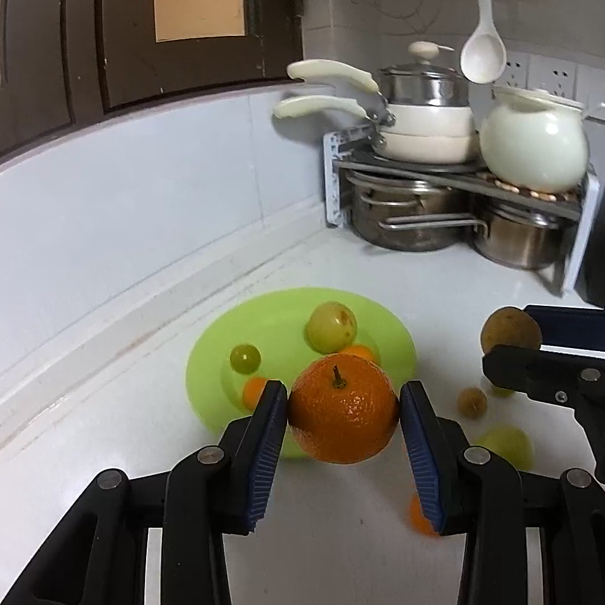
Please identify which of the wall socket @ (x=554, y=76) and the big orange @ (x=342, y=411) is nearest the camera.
big orange
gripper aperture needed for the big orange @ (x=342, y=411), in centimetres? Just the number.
3.6
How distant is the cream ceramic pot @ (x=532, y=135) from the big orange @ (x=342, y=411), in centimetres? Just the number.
39.0
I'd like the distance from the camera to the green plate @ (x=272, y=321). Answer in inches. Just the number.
15.2
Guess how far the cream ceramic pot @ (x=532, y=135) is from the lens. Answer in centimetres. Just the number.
33.4
